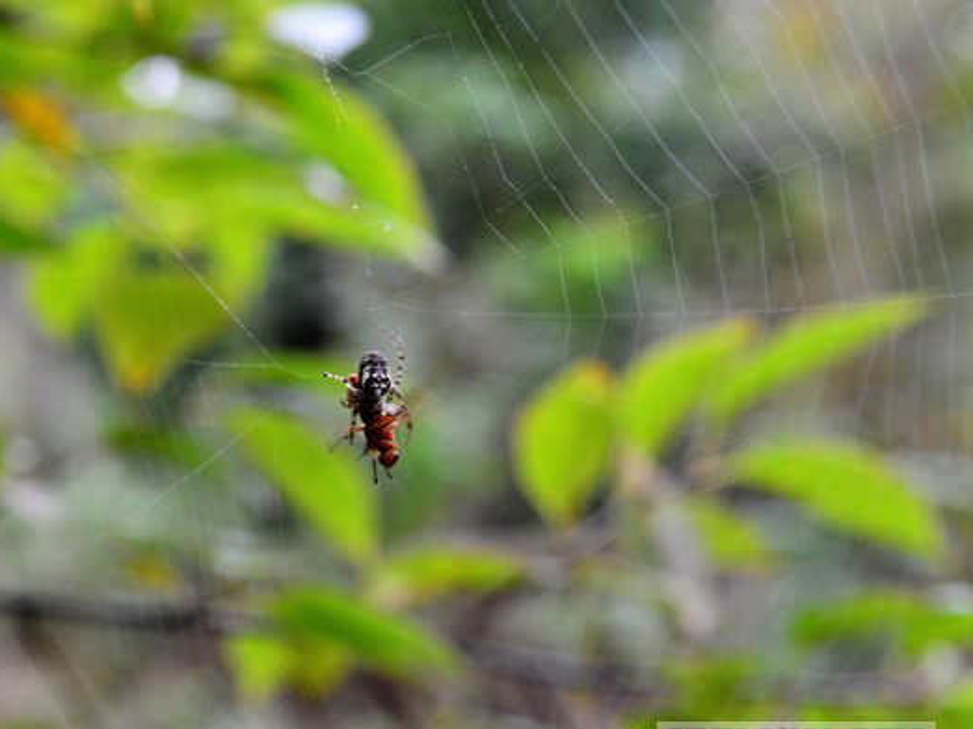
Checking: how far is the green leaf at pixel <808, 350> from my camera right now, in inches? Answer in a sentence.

The camera is separated from the green leaf at pixel <808, 350> by 12.7 inches.

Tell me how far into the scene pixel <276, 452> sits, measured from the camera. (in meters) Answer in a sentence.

The camera is separated from pixel <276, 452> by 0.327 meters.

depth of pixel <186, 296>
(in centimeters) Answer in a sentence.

Along the camera's viewing axis, pixel <186, 296> is 33.0 centimeters out.

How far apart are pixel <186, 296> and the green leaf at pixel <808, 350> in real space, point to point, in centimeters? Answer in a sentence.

The vector from pixel <186, 296> to the green leaf at pixel <808, 350> has a length of 11.4 centimeters.

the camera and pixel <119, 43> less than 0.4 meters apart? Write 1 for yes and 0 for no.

1

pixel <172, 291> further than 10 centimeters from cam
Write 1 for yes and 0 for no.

1

